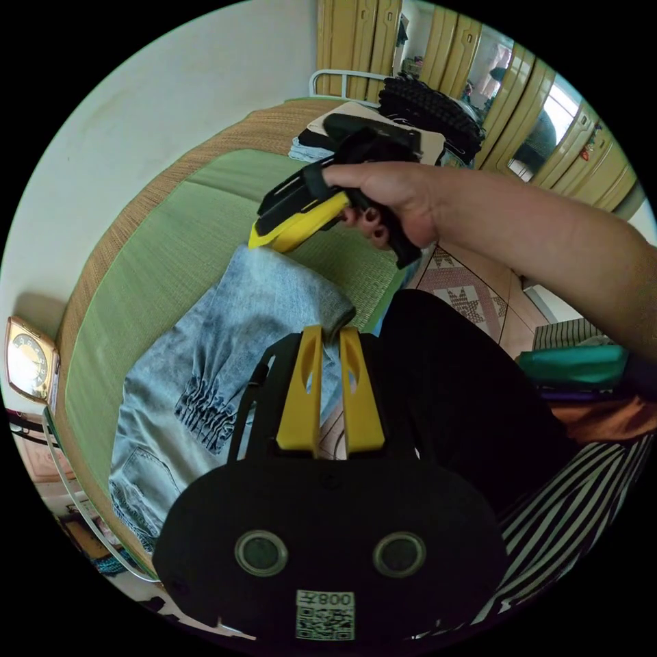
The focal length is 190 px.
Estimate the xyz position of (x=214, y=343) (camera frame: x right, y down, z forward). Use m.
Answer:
(-0.243, 0.016, 0.356)

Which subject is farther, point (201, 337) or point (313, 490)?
point (201, 337)

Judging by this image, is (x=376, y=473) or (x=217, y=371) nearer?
(x=376, y=473)

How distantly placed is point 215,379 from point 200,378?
0.129ft

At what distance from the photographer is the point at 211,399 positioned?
12.86 inches

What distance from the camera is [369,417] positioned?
0.07 meters

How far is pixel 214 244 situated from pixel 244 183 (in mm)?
285

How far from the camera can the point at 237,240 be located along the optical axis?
17.60 inches

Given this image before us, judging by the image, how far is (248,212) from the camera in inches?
18.52

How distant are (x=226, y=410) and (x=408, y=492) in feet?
1.23

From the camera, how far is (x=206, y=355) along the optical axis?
0.35 meters

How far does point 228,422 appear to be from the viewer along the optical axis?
321 mm

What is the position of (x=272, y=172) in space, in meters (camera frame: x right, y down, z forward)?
(-0.214, -0.583, 0.519)

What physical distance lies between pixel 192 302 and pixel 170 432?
32.8cm

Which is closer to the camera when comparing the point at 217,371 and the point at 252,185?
the point at 217,371

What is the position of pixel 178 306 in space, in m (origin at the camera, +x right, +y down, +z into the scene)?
(-0.394, -0.077, 0.401)

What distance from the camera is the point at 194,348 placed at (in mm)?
372

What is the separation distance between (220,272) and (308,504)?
518 millimetres

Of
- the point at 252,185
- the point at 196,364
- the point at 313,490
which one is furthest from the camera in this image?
the point at 252,185

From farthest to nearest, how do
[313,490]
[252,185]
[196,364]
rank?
[252,185], [196,364], [313,490]

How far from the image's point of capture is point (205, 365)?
0.34 m

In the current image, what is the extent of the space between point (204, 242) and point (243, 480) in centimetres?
60.9

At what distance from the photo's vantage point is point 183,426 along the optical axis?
1.117 feet
